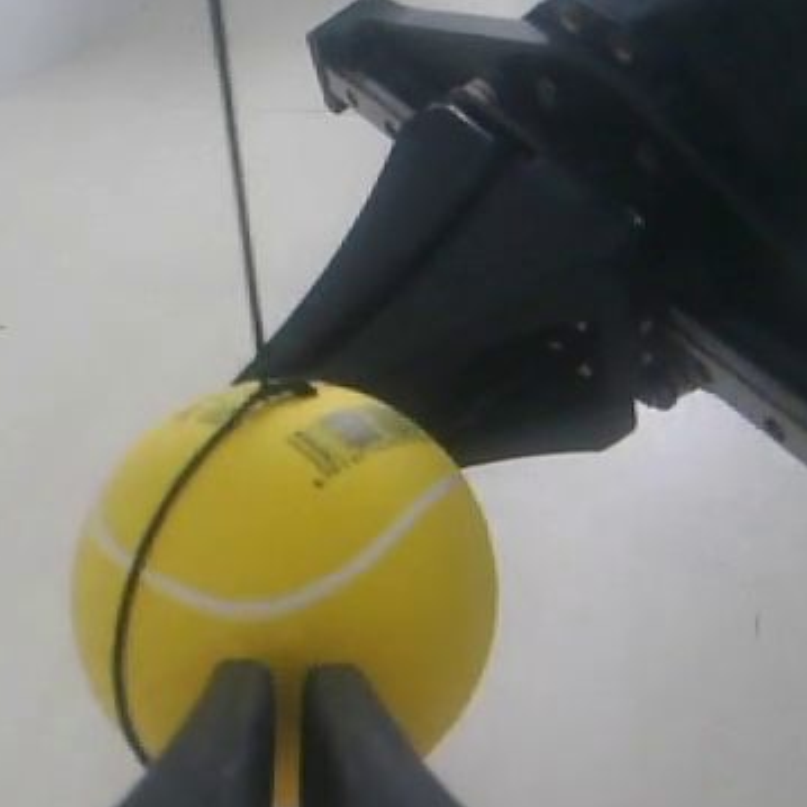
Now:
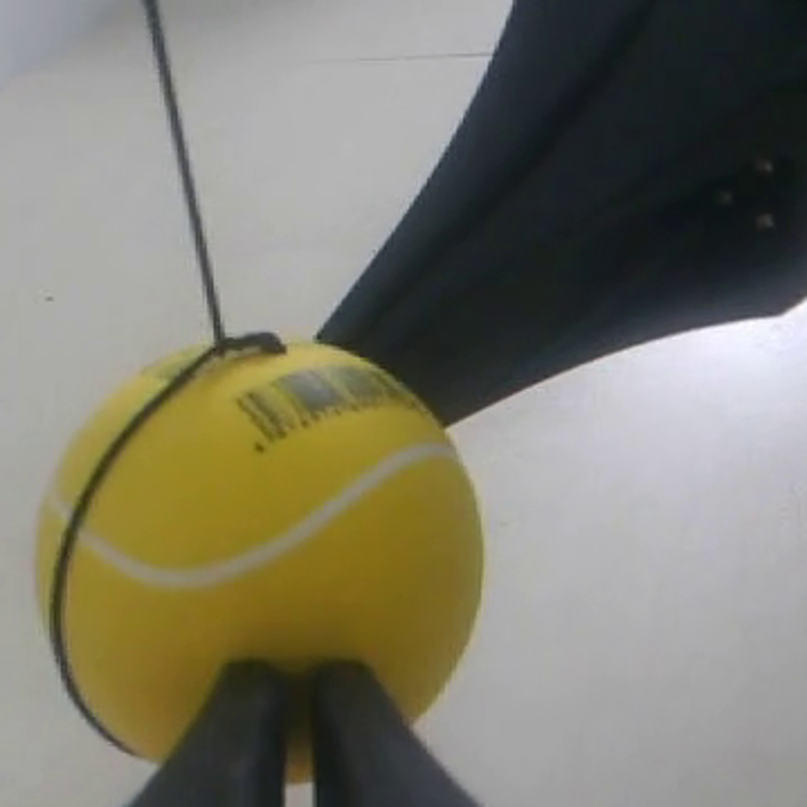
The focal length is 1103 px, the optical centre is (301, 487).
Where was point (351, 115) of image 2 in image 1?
[302, 168]
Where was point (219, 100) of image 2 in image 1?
[175, 147]
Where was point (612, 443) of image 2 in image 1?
[535, 499]
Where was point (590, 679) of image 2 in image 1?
[503, 728]
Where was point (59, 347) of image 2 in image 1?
[8, 389]
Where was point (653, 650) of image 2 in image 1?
[563, 701]
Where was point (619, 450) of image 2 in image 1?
[541, 506]
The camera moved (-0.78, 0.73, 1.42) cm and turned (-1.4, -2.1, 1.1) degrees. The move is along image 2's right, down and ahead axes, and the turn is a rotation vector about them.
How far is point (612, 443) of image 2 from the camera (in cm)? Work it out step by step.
Same point in image 1: (535, 499)
Lens distortion: small
Corrected for the turn = (535, 499) rotated by (1.4, 2.1, -1.1) degrees = (578, 467)
Shift in x = 578 - 612 = -34 px
Pixels from centre = 578 - 301 = 277 px
Depth = (focal length · move right - pixels from centre · move ahead) / shift = (1103 · (-0.78) - 277 · 1.42) / (-34) = (-860.34 - 393.34) / (-34) = -1253.68 / (-34) = 36.9 cm
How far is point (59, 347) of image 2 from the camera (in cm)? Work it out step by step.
Same point in image 1: (8, 389)
Lens distortion: small
Corrected for the turn = (8, 389) rotated by (1.4, 2.1, -1.1) degrees = (48, 368)
Shift in y = 368 - 347 = 21 px
Pixels from centre = 368 - 487 = -119 px
Depth = (focal length · move down - pixels from centre · move ahead) / shift = (1103 · 0.73 - (-119) · 1.42) / 21 = (805.19 - (-168.98)) / 21 = 974.17 / 21 = 46.4 cm
